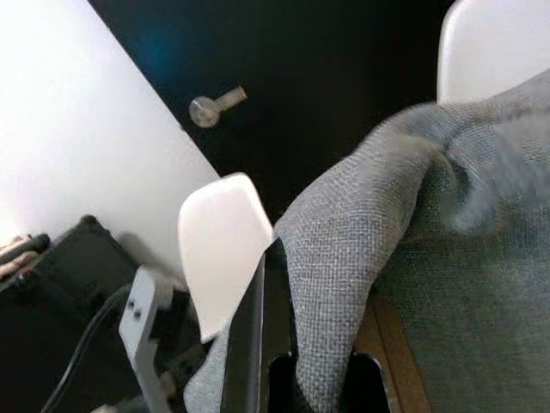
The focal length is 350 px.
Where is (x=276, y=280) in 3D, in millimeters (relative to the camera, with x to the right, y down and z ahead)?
(0, 18, 80)

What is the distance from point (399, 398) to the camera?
0.209ft

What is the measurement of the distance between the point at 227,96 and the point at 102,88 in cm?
29.7

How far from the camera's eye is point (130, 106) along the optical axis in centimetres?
84.2

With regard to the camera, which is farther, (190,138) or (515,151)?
(190,138)

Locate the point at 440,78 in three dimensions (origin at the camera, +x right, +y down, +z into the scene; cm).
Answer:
(27.9, -21.0, 58.7)

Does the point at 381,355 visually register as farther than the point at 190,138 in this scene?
No

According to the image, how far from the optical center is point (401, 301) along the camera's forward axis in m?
0.099

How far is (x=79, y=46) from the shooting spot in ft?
2.591

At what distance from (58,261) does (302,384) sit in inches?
34.99

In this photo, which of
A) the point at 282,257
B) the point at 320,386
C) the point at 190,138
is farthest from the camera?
the point at 190,138

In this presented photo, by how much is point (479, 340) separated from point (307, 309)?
59 millimetres

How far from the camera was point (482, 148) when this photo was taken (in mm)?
95

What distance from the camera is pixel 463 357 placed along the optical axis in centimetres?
9.4

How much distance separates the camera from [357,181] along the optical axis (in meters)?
0.081

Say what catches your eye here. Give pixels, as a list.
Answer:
- cloth (412, 224)

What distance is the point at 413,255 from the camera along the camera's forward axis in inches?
3.92
